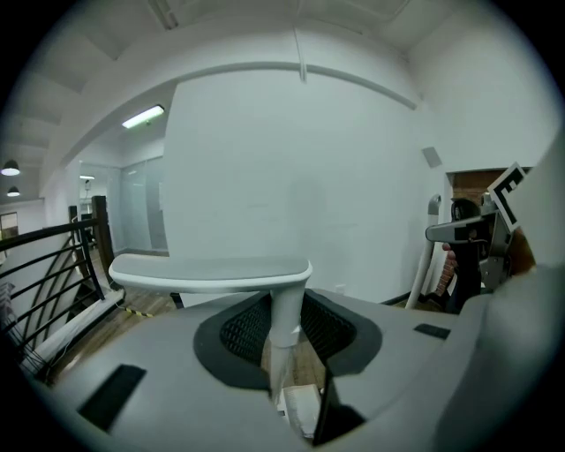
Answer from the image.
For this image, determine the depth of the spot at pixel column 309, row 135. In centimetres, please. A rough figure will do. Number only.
77
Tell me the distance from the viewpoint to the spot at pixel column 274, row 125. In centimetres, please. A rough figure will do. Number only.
74
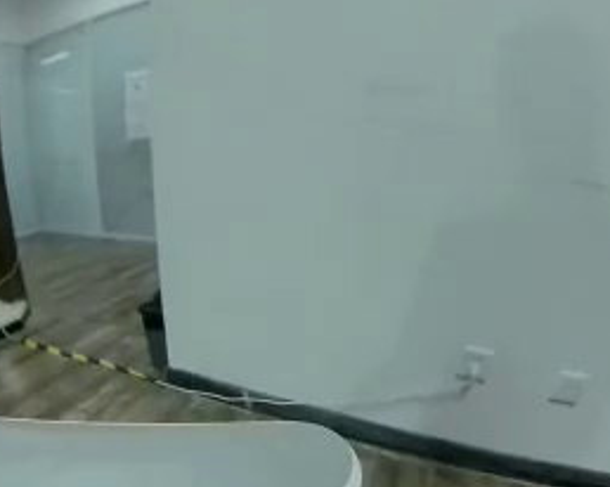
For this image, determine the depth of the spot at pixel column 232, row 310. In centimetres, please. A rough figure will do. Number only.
110
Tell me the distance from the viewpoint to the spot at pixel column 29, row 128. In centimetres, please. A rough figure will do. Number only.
359
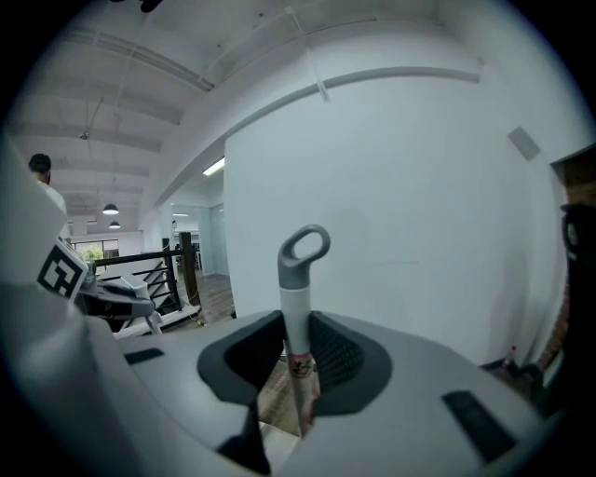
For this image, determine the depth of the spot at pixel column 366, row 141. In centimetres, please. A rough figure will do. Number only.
65
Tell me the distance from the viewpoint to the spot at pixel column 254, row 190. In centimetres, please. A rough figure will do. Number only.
100
